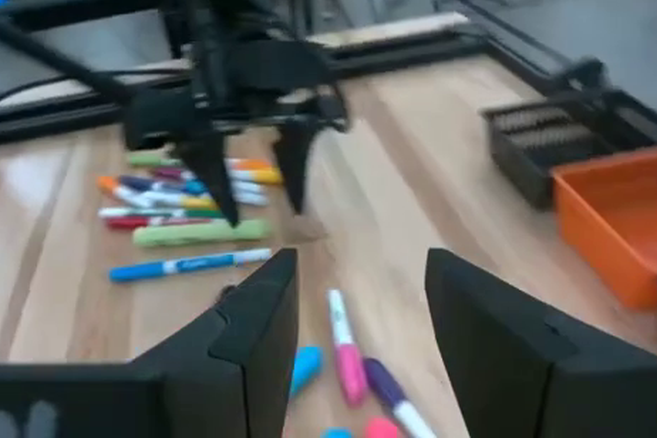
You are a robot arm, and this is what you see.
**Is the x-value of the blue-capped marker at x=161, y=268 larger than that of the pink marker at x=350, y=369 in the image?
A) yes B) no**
B

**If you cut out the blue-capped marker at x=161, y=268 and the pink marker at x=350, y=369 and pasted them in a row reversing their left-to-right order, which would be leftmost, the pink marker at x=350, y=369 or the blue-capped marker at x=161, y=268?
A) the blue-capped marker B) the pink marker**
B

